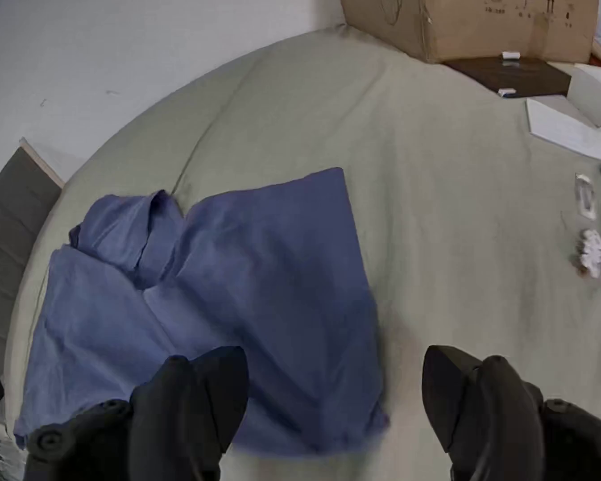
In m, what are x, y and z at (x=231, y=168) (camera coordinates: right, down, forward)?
(-0.085, -0.086, 0.294)

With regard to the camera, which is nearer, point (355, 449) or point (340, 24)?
point (355, 449)

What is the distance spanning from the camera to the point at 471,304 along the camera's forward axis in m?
0.13

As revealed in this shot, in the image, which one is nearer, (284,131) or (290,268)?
(290,268)

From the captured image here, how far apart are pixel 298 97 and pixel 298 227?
256 mm

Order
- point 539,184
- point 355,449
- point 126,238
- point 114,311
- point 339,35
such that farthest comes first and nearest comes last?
point 339,35 → point 126,238 → point 114,311 → point 539,184 → point 355,449

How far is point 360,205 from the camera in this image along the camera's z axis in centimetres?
19.8

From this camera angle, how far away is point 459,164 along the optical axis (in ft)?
0.62

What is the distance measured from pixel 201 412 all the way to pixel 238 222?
175mm

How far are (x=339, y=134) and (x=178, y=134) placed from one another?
0.35 metres

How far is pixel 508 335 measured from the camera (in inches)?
4.27

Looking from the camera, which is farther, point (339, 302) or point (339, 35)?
point (339, 35)

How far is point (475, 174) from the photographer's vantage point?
0.579 ft

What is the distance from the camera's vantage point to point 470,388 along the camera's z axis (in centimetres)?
6.1

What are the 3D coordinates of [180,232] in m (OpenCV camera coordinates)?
(-0.126, -0.009, 0.250)

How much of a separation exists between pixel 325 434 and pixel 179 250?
203mm

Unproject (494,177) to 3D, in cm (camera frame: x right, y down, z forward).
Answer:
(16.3, -5.5, 16.9)

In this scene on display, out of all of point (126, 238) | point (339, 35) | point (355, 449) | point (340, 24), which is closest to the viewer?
point (355, 449)

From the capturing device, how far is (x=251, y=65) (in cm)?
58.8

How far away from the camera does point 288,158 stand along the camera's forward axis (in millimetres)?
266

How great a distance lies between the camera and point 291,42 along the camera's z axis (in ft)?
2.12

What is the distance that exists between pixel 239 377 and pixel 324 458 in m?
0.08

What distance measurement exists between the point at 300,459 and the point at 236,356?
83mm
